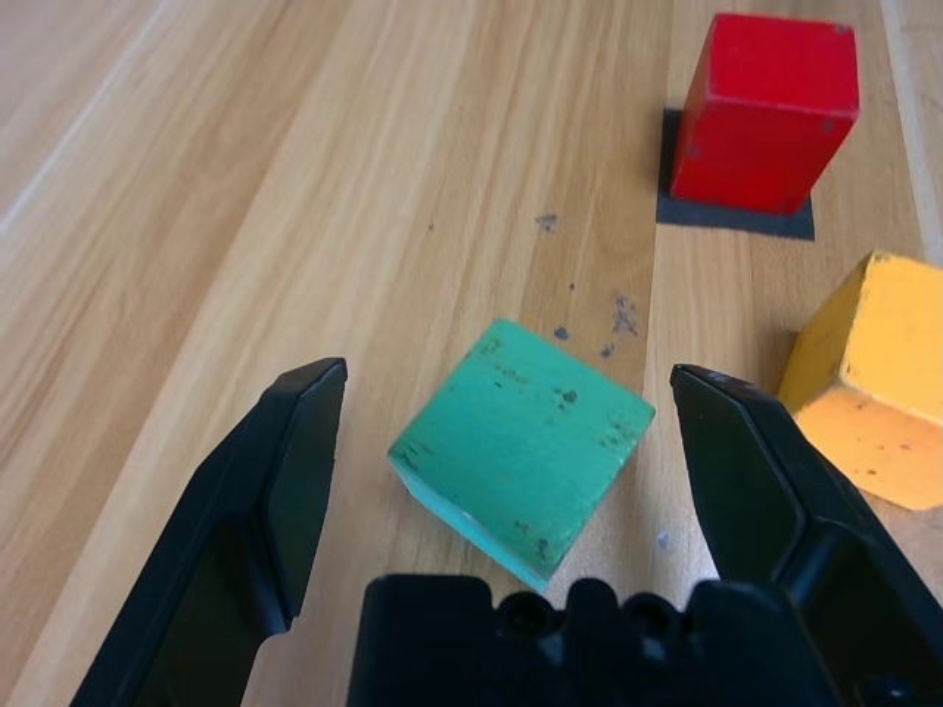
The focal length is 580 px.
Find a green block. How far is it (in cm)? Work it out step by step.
Position in the image: (522, 444)
Edge pixels: (434, 396), (600, 501)
Size in the image = √((600 - 434)² + (501 - 396)²) = 196 px
Physical size ≈ 4.0 cm
Depth = focal length · physical size / size in the image = 580 · 4.0 / 196 = 11.8 cm
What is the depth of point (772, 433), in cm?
9.0
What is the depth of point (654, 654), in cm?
5.7
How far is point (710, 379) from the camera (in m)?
0.108
